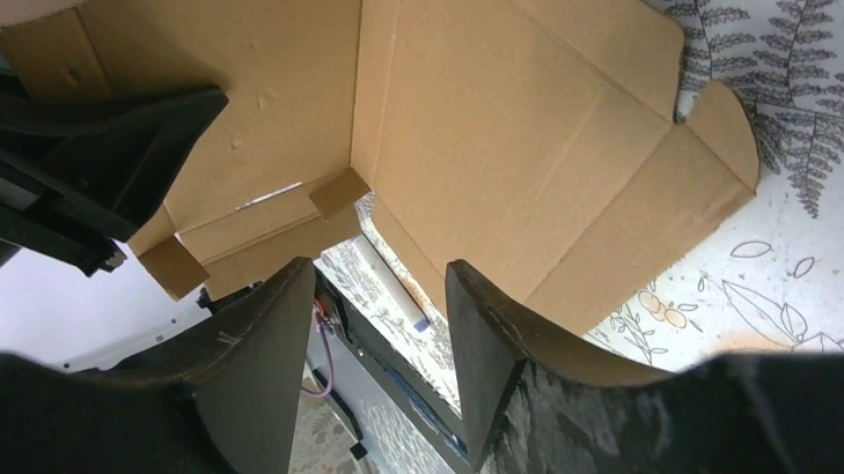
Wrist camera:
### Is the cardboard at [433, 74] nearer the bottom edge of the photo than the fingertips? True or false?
false

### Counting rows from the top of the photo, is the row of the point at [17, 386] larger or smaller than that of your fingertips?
larger

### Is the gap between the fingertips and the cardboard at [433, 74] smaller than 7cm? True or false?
false

